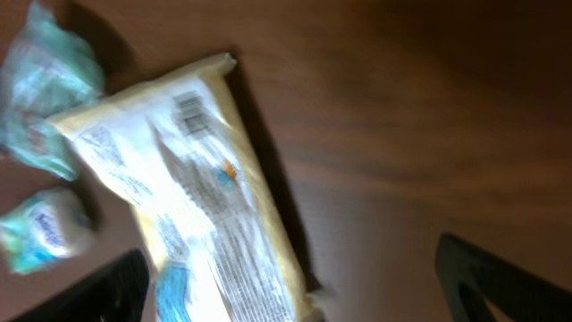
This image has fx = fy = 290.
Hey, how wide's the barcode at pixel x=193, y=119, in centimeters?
1.6 centimeters.
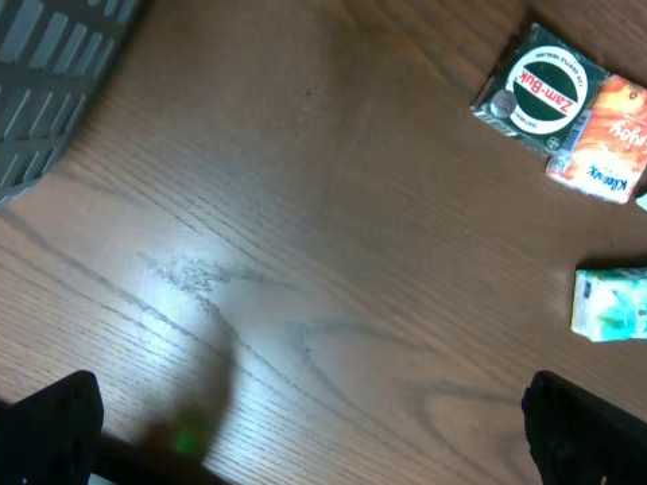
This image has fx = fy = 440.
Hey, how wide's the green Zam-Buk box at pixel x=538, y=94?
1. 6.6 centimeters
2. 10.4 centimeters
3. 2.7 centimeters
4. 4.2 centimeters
1
